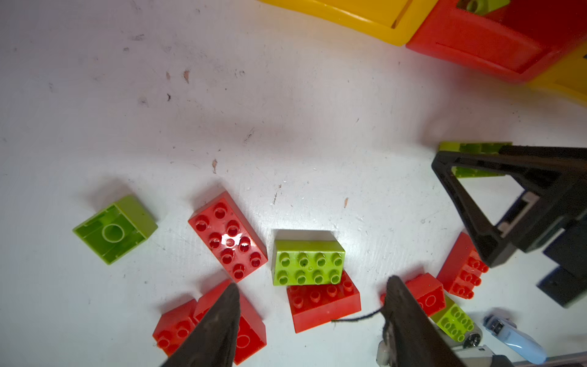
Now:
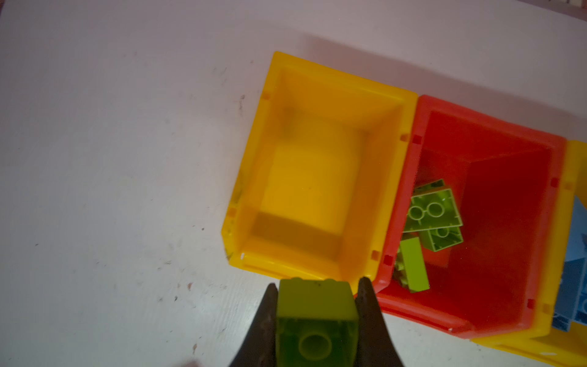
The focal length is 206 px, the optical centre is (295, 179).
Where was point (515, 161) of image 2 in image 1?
out of view
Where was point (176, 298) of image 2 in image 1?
[169, 97]
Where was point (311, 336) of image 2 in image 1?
moved
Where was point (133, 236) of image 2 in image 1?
out of view
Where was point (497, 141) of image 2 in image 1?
out of view
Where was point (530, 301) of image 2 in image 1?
out of view
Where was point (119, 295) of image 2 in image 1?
[68, 100]
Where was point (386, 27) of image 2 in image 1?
out of view
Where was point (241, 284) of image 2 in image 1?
[263, 67]
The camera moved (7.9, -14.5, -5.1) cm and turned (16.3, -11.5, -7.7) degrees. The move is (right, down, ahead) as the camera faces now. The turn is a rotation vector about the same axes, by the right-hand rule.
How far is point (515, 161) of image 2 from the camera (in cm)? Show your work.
In image 1: out of view, so can't triangulate
Estimated depth ≈ 18.3 cm
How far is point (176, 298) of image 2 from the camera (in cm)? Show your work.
In image 1: (169, 97)
Lens distortion: small, but non-square pixels can throw off triangulation
Estimated depth ≈ 23.0 cm
